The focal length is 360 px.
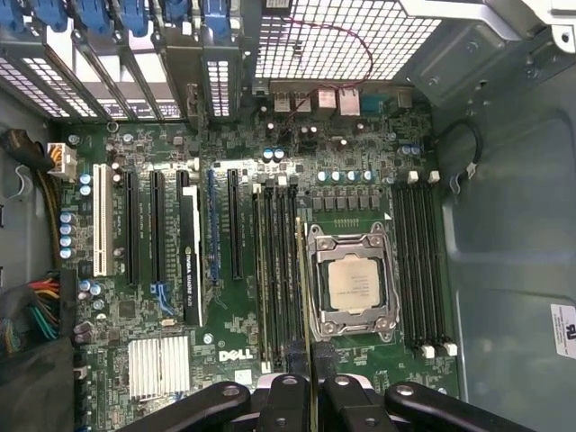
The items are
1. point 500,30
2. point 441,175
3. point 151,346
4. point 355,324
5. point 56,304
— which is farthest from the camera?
point 441,175

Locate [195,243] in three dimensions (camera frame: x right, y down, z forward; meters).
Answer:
(-0.057, 0.014, 0.223)

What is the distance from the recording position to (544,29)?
0.188m

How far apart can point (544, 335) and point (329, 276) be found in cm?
14.9

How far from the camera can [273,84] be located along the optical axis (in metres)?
0.282

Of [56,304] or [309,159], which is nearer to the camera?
[56,304]

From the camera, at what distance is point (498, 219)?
261mm

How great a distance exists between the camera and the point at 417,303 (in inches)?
12.18

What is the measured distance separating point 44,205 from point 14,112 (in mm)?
70

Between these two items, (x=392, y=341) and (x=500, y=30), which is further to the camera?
(x=392, y=341)

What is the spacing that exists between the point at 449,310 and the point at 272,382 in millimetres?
252

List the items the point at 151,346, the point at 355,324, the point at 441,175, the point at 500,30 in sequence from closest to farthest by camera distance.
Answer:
the point at 500,30 → the point at 151,346 → the point at 355,324 → the point at 441,175

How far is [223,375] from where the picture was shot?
0.928 ft

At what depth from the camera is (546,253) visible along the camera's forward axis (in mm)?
219

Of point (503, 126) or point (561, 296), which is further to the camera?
point (503, 126)

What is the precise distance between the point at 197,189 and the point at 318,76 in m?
0.133

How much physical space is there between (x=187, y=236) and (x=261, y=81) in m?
0.138

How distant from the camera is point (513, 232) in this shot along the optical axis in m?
0.247

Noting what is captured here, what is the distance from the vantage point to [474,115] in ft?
0.907

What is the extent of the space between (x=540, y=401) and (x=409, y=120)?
0.240 m

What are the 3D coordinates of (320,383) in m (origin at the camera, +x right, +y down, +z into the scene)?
(0.011, 0.054, 0.117)

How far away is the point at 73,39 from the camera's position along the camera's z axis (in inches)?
7.36

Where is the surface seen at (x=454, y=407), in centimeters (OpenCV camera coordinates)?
(4.7, 5.2, 9.9)
